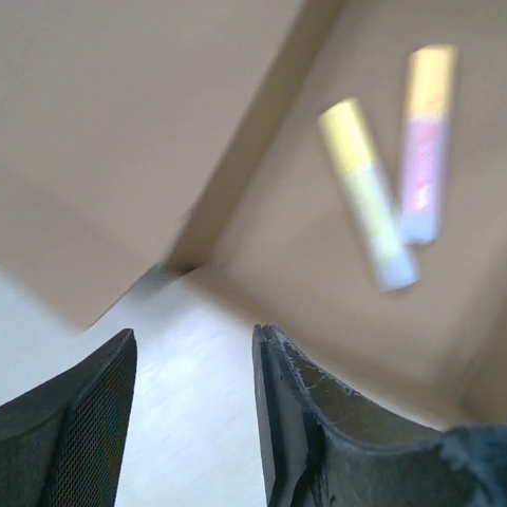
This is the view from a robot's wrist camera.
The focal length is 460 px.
distance gripper fingertips→the box @ (148, 161)?
[A] 1.9 centimetres
[B] 7.4 centimetres
[C] 3.8 centimetres
[D] 14.5 centimetres
D
Teleop check — nudging the hand 7 centimetres forward, would it still be short of the yellow highlighter @ (348, 142)?
[A] Yes
[B] No
A
In which lateral direction, left or right, does the yellow highlighter @ (348, 142) sit relative to the gripper?
[A] left
[B] right
B
